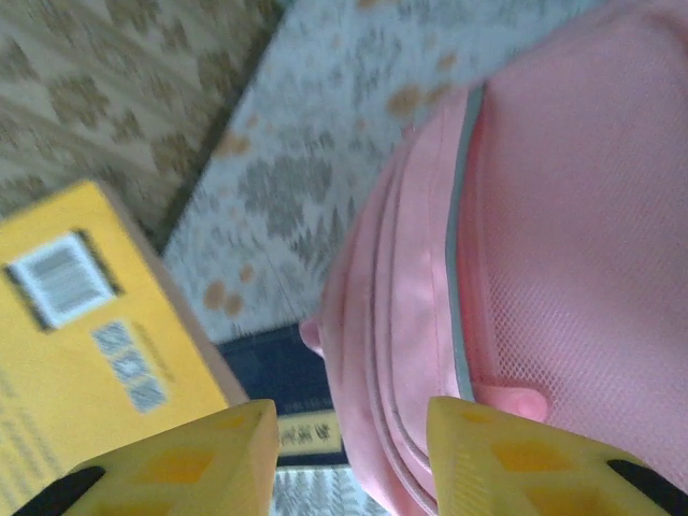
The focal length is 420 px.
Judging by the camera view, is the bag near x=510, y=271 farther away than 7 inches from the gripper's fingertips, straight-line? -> No
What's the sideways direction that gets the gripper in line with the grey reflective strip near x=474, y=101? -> right
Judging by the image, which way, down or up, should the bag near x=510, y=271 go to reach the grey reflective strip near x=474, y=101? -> up
